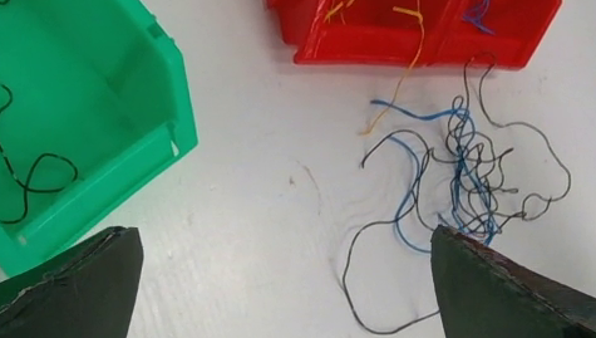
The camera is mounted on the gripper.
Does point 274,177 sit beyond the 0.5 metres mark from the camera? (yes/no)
no

